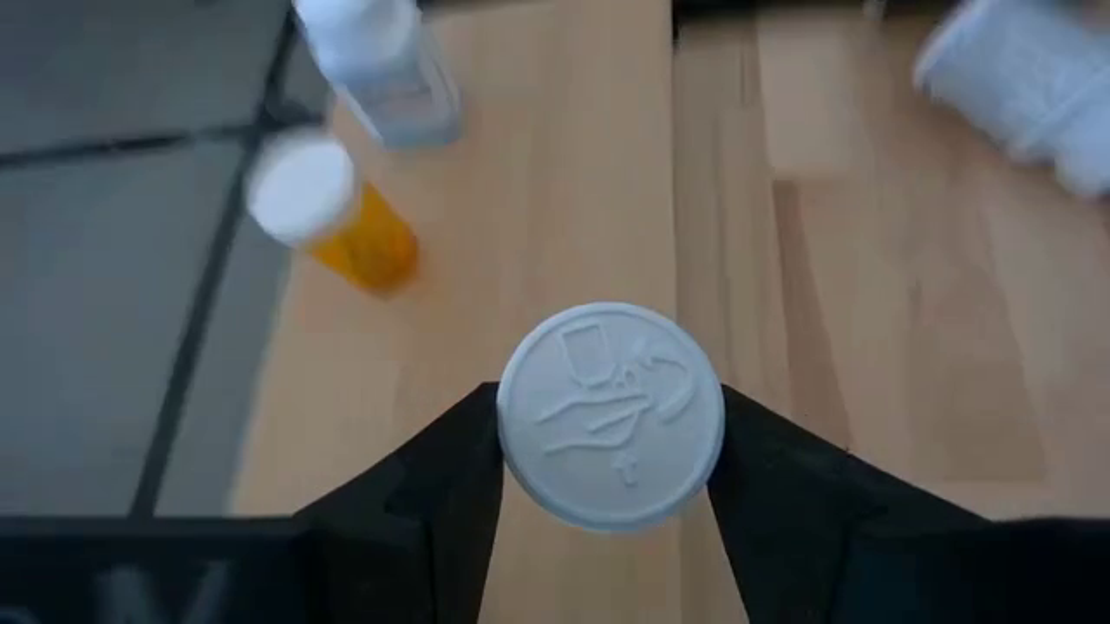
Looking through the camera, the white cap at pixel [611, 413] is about 9.2 centimeters away.
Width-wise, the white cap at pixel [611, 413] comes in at 3.6 centimeters.
